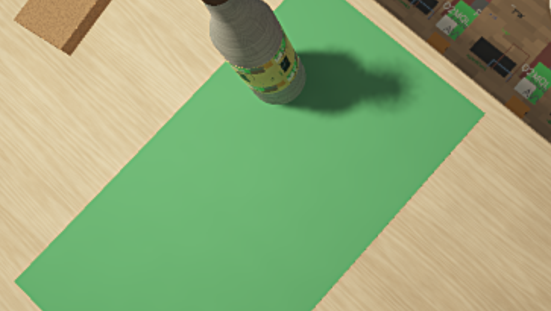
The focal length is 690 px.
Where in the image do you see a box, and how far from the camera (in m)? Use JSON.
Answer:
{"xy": [62, 9], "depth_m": 0.803}

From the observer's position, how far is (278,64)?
0.65m

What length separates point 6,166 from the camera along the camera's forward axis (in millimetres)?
800

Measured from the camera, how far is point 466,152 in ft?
2.26

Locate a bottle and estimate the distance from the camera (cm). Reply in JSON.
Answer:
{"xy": [248, 35], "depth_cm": 59.2}

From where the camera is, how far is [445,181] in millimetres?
688

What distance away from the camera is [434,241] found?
677 mm

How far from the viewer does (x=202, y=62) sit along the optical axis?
2.548 feet

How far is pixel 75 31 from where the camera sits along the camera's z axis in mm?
796
